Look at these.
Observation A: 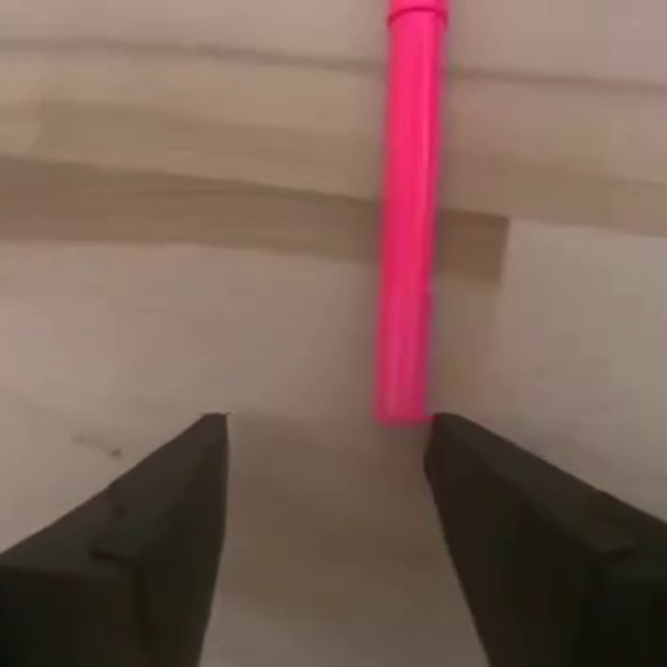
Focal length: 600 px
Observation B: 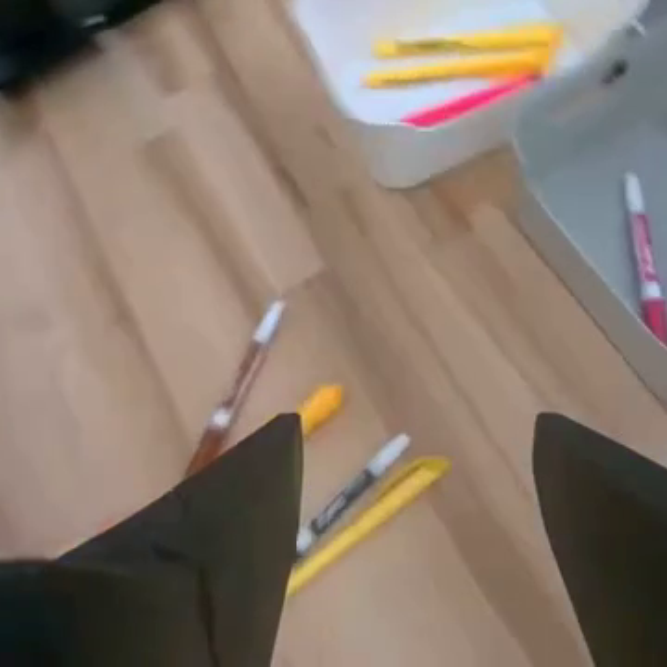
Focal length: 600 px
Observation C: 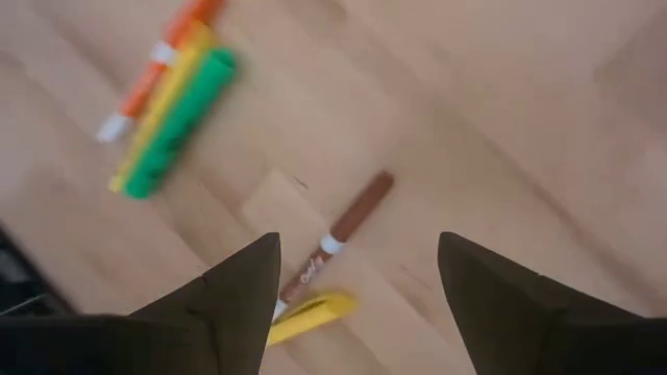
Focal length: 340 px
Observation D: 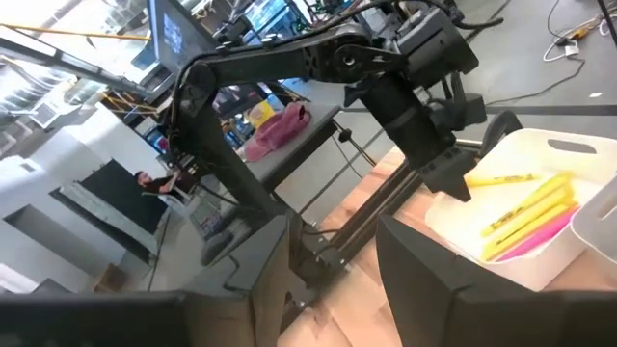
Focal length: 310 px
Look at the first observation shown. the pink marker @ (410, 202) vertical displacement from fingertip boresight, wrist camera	Up by 4.1 cm.
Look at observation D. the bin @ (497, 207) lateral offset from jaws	Right by 27.1 cm.
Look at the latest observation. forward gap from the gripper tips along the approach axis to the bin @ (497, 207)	31.6 cm.
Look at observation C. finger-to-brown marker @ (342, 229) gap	8.3 cm.
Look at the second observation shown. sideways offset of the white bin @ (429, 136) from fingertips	Right by 2.7 cm.
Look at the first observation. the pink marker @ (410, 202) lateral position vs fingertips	Right by 1.2 cm.
